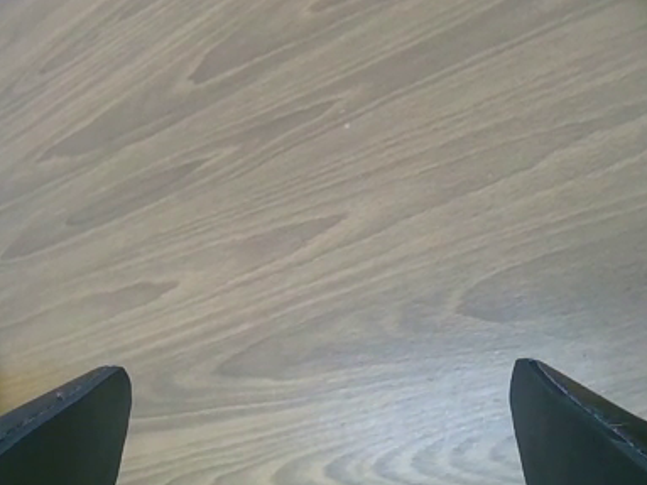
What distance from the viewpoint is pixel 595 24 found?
12.19 inches

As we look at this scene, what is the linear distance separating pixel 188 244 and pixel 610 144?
10.38 inches

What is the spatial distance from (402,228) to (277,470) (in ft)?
0.473

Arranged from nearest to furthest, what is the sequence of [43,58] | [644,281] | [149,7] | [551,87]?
[644,281]
[551,87]
[149,7]
[43,58]

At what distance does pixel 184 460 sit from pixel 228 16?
299 millimetres

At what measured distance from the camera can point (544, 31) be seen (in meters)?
0.324

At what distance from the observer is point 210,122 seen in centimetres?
45.8

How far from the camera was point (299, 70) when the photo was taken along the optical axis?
420 millimetres

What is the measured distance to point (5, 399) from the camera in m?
0.524

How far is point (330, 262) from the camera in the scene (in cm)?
36.5

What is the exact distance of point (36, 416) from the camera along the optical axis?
10.7cm

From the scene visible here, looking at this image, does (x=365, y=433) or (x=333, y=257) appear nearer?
(x=365, y=433)

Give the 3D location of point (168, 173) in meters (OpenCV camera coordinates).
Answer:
(-0.108, -0.048, 0.472)

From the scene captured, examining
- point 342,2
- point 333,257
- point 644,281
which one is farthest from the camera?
point 342,2

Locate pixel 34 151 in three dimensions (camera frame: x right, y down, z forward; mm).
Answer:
(-253, -79, 596)

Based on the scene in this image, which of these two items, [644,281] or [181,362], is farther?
[181,362]

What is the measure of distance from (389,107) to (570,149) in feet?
0.349

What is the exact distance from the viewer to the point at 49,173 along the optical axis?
1.873ft

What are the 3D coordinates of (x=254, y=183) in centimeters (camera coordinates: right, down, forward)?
(-4.2, -3.6, 41.8)

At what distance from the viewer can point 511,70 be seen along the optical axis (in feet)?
1.083

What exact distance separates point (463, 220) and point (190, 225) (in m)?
0.196

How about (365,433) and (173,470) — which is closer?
(365,433)

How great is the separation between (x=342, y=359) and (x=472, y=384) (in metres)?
0.074
